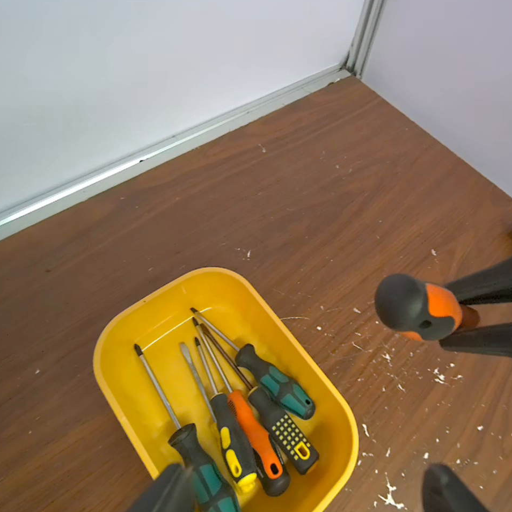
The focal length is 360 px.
If the robot picked up the orange-and-black screwdriver at <418, 308>, would it need to carry it left or right to reach the black-handled screwdriver at <214, 494>? Format: JSON
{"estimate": "left"}
is the orange-and-black screwdriver at <418, 308> less than 2 inches across
Format: JSON
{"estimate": true}
The orange-and-black screwdriver at <418, 308> is the goal; which way does the black-handled screwdriver at <214, 494> move relative to the camera: farther or closer? Format: JSON
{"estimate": "closer"}
Moving the black-handled screwdriver at <214, 494> toward the orange-and-black screwdriver at <418, 308>: up or down, as seen in the picture? Format: JSON
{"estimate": "up"}
